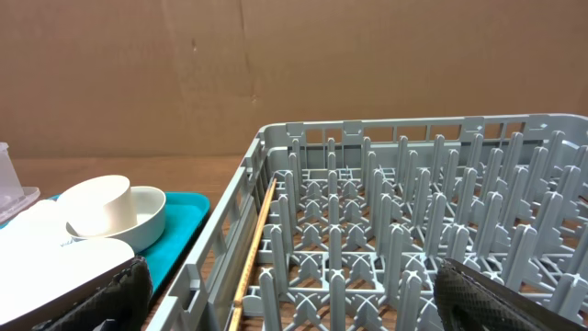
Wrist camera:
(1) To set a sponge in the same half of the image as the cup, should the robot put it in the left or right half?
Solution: left
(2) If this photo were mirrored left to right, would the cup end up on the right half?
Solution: yes
